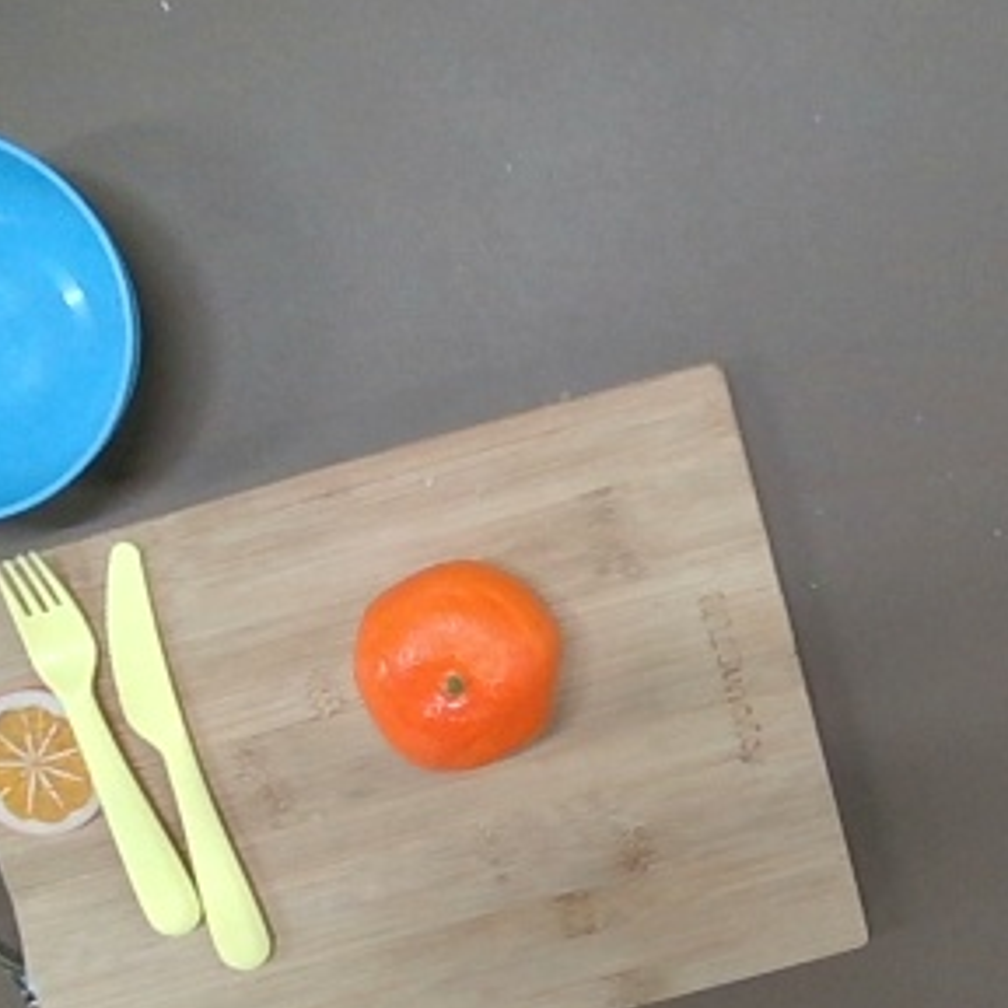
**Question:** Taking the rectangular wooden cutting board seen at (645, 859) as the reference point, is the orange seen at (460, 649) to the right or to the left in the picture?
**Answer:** left

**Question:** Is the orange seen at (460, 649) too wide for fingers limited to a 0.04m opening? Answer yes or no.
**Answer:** Yes.

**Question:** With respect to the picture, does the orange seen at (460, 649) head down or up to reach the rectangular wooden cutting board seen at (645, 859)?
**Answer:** down

